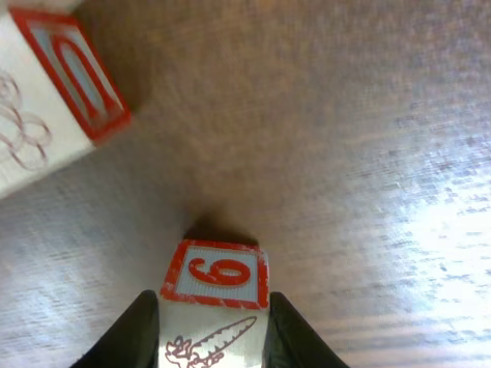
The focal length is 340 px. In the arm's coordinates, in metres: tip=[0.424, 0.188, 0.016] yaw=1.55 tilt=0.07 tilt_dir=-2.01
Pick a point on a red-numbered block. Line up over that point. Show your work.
Red-numbered block: pixel (214, 290)
Going straight down, the gripper lands at: (209, 309)
Offset right in the picture ≈ 0.001 m
Offset up in the picture ≈ 0.008 m
Picture right, in the arm's axes = (cos(yaw), sin(yaw)) = (cos(1.55), sin(1.55)) = (0.021, 1.000)
Picture up, in the arm's axes = (-sin(yaw), cos(yaw)) = (-1.000, 0.021)
Move = offset right × picture right + offset up × picture up = 0.001 × (0.021, 1.000) + 0.008 × (-1.000, 0.021) = (-0.008, 0.001) m
Target = tip + move = (0.424, 0.188) + (-0.008, 0.001) = (0.416, 0.189) m
Length of the move = √((-0.008)² + 0.001²) = 0.008 m
Lined up before the move (within 0.02 m)? 0.008 < 0.02, so yes
